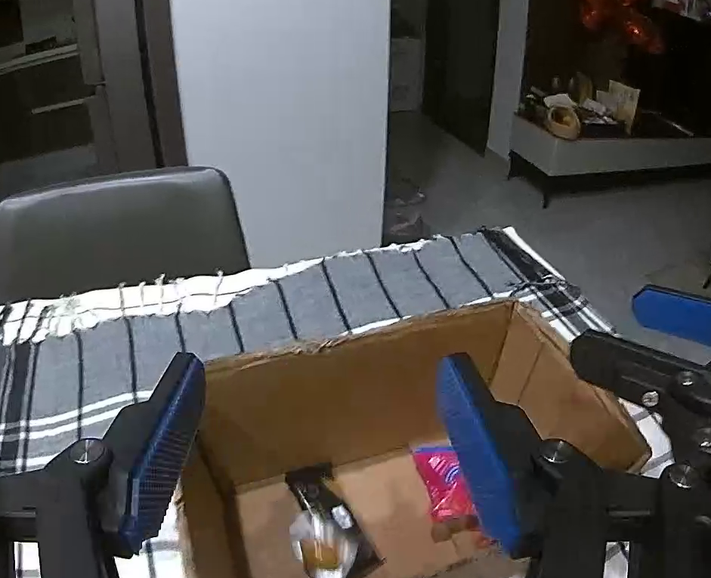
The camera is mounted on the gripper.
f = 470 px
1. How far into the scene is the point at 22,260, counting from the camera?
~0.51 m
2. How far into the scene is the point at 96,91, counting from the camera?
~1.20 m
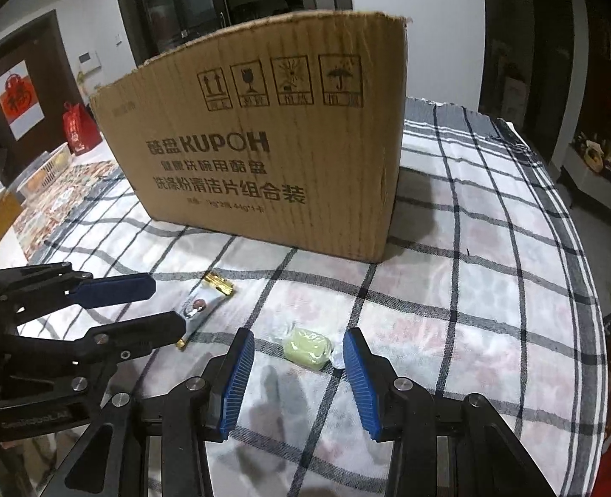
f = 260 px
3. How far into the scene is the point at 479,352, counting from the camera?
~0.12 m
4. How far into the scene is the point at 276,180, counting from the camera?
~0.14 m
